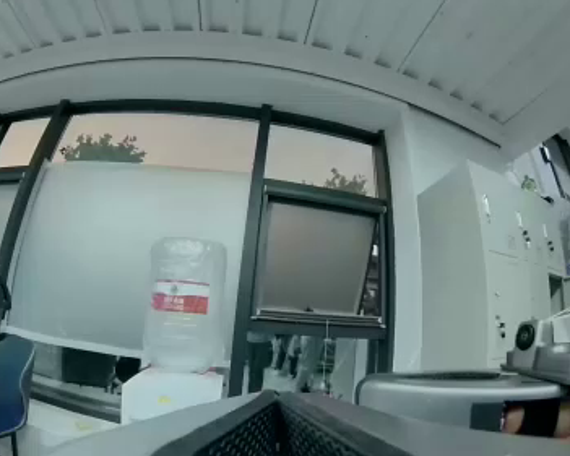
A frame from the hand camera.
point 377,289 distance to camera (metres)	1.5
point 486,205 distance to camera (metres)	0.9
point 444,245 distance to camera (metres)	1.1
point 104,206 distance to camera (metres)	1.4
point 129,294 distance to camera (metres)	1.2
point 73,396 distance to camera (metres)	1.0
